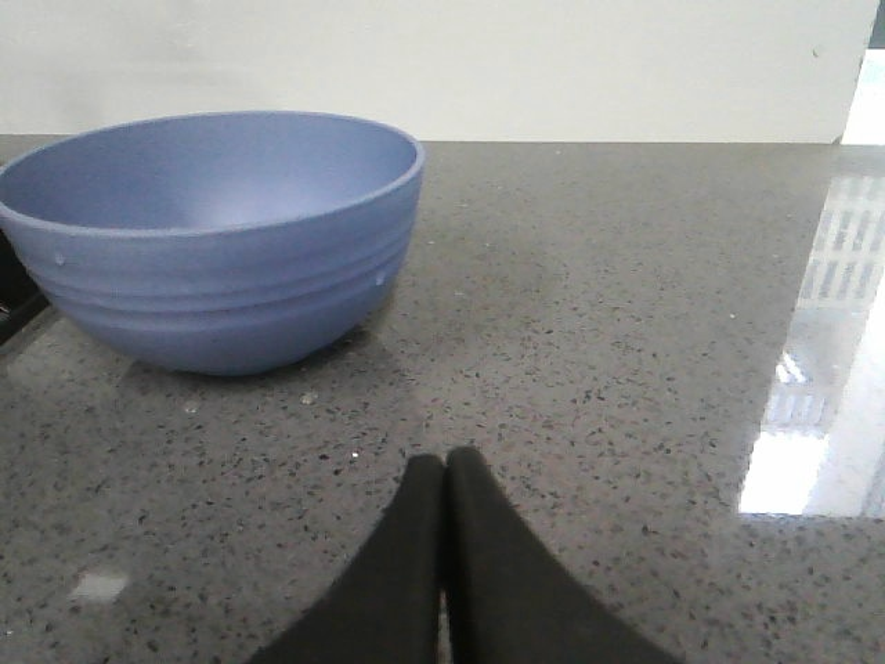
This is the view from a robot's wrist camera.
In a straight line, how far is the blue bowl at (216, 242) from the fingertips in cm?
10.8 centimeters
